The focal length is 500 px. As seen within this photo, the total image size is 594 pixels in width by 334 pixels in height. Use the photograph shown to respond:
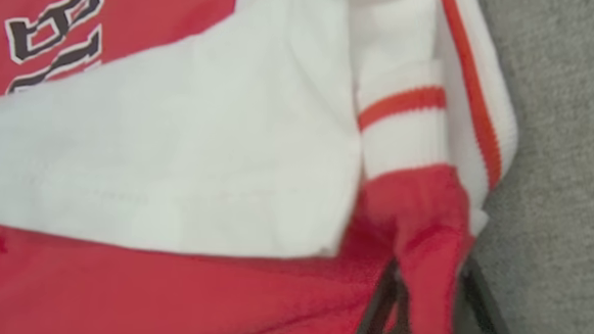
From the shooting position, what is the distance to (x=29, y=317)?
0.16 m

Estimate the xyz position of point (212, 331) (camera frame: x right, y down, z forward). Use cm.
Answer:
(-1.9, 3.8, 11.8)

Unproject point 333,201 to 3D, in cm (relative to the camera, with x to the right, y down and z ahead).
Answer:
(0.7, 0.6, 9.0)

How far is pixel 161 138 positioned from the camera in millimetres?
134

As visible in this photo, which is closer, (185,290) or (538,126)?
(538,126)

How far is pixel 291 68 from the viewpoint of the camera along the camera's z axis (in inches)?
4.25

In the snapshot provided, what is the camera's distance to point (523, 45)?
0.320 ft

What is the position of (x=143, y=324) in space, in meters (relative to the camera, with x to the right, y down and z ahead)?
(-0.037, 0.039, 0.131)

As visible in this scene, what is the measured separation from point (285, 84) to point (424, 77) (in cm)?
3.3

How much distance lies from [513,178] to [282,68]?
0.05m

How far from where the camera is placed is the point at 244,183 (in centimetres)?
11.0

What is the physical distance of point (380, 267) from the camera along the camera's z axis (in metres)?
0.10

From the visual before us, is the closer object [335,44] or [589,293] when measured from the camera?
[589,293]

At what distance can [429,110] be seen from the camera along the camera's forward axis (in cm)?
8.2

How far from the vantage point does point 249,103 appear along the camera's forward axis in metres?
0.12

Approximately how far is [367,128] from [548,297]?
0.143ft

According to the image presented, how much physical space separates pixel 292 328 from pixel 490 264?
0.04m

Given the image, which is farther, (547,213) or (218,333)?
(218,333)

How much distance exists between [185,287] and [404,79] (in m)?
0.07

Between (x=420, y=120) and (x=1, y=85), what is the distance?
20.5 cm

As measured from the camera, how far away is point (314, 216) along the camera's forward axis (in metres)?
0.09

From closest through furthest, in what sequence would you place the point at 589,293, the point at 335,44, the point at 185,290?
the point at 589,293 → the point at 335,44 → the point at 185,290

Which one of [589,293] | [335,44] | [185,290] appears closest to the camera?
[589,293]
